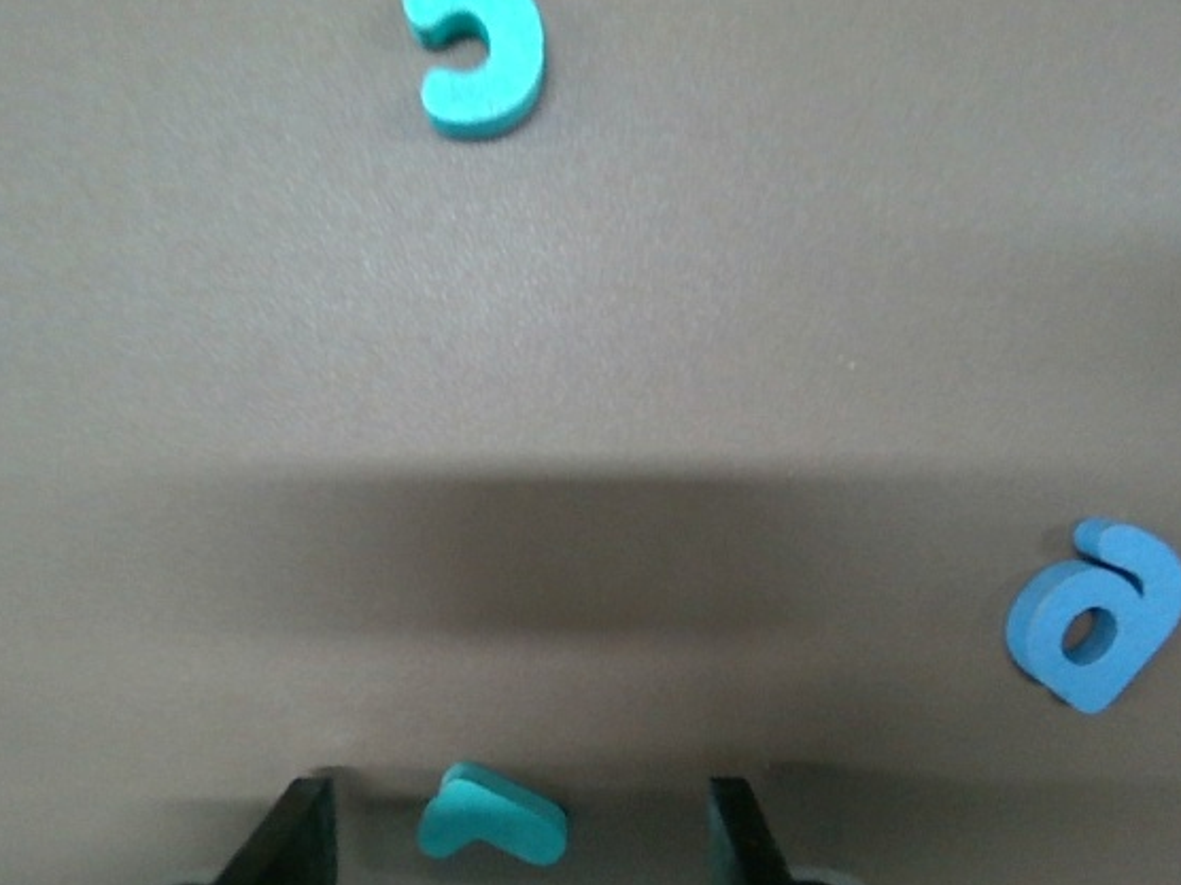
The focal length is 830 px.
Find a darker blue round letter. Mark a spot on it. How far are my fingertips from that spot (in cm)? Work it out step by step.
Where the fingertips would meet: pixel (520, 810), depth: about 16.4 cm
Darker blue round letter: pixel (1101, 614), depth: about 15.1 cm
Forward = object depth - fingertip depth = 15.1 - 16.4 = -1.3 cm
Right of the fingertips: about 10.8 cm
Down from the fingertips: about -4.1 cm
Total distance = sqrt(forward^2 + right^2 + down^2) = sqrt((-1.3)^2 + 10.8^2 + (-4.1)^2) = 11.6 cm
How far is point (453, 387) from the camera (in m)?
0.145
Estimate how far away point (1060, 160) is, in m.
0.143
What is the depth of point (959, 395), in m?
0.148
